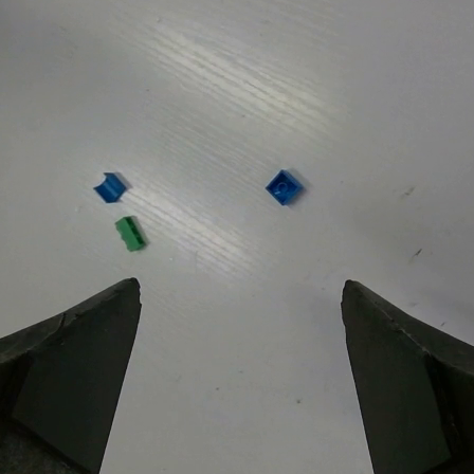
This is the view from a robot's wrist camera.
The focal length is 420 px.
Prompt: If this photo were printed on thin paper and viewed through the back against a light, would the small blue brick at (284, 187) appear to the right or left of the small green brick at (126, 226)?
Response: left

Prompt: If a sideways scanning beam hits the small blue brick at (284, 187) after the small green brick at (126, 226), is it travelling toward the right or left?
Response: right

